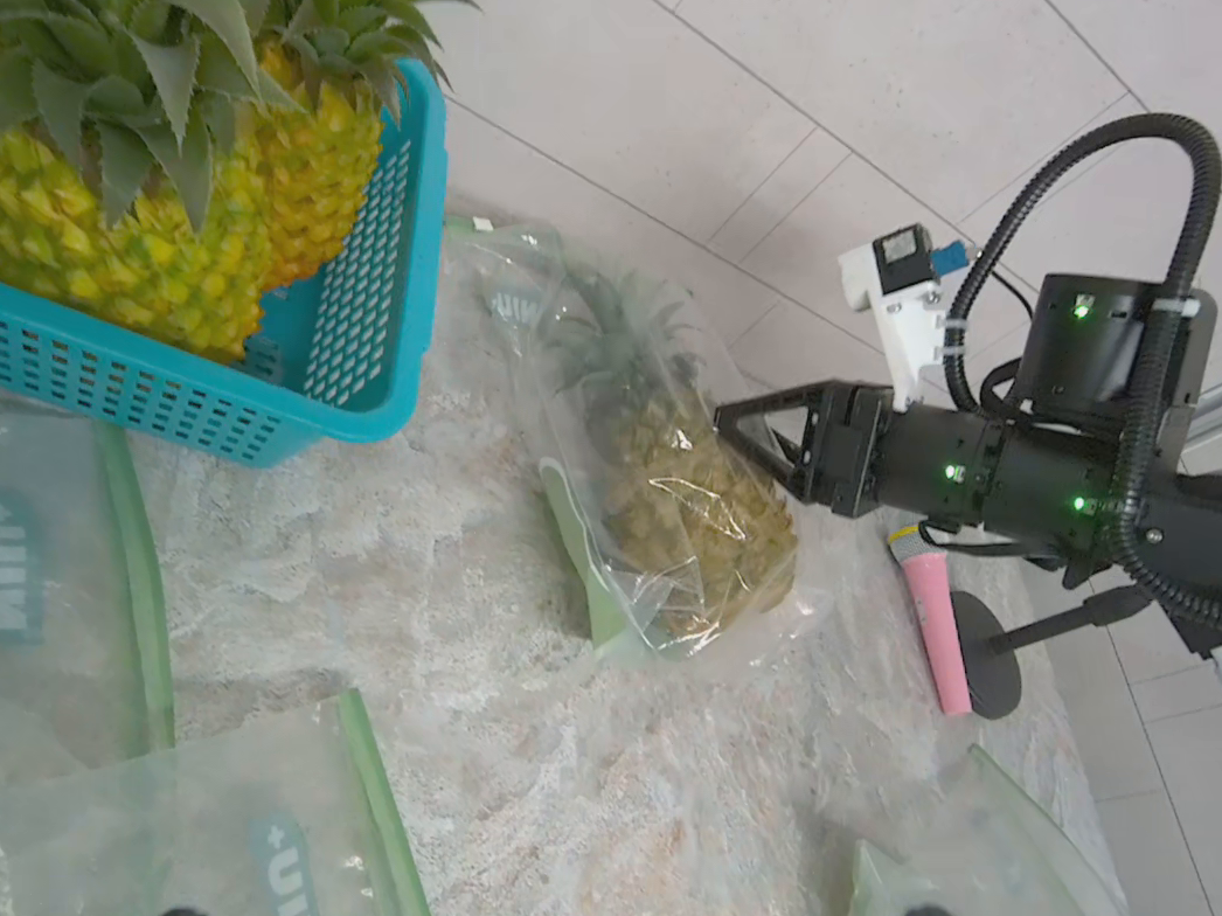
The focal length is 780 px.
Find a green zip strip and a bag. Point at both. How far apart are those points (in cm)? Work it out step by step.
Green zip strip: at (136, 539), depth ≈ 35.5 cm
Bag: at (680, 529), depth ≈ 44.6 cm
Gap in the image plane ≈ 26.1 cm
Depth gap = 44.6 - 35.5 = 9.1 cm
Total distance = √(gap in the image plane² + depth gap²) = √(26.1² + 9.1²) = 27.6 cm
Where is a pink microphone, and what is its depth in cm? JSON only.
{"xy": [930, 597], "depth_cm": 69.1}
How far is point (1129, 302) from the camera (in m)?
0.33
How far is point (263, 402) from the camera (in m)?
0.32
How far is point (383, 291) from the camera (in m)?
0.40
